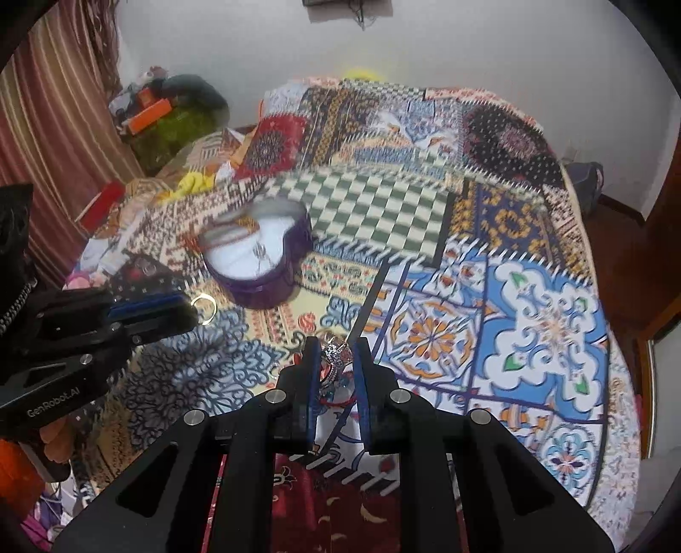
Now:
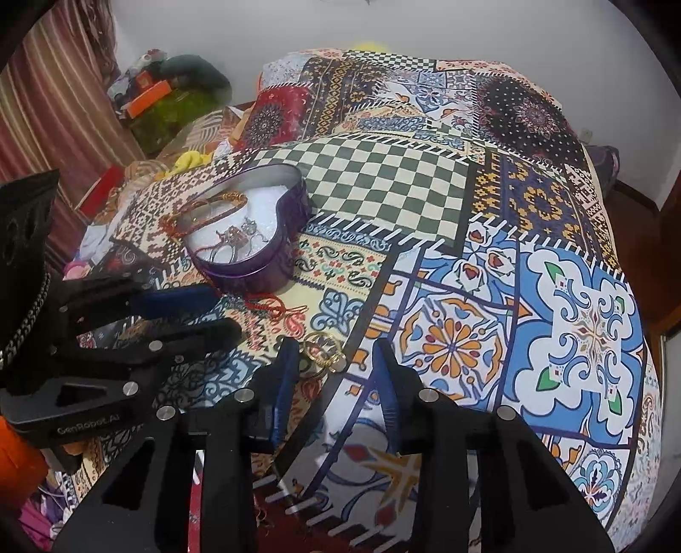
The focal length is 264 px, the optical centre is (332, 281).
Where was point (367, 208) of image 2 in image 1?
[363, 232]
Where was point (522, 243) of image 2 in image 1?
[491, 257]
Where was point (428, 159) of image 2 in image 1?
[414, 190]
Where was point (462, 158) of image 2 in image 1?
[442, 189]
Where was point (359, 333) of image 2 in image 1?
[359, 328]
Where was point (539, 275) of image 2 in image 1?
[505, 282]
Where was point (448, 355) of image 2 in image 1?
[429, 344]
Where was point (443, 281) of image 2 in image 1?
[424, 289]
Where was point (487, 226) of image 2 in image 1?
[462, 244]
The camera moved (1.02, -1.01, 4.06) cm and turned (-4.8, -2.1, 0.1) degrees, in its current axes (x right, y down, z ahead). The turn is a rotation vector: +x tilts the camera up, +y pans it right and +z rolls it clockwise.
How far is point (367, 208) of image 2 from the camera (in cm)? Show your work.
In image 1: (363, 232)
Lens distortion: small
Without the rotation = (363, 232) rotated by (4.8, 2.1, -0.1) degrees = (373, 208)
Parallax in x = 373 - 367 = 6 px, too small to triangulate
Depth by eye ≈ 18.3 cm
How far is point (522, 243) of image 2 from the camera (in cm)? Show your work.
In image 1: (491, 257)
Lens distortion: too large to triangulate
Depth by eye ≈ 14.8 cm
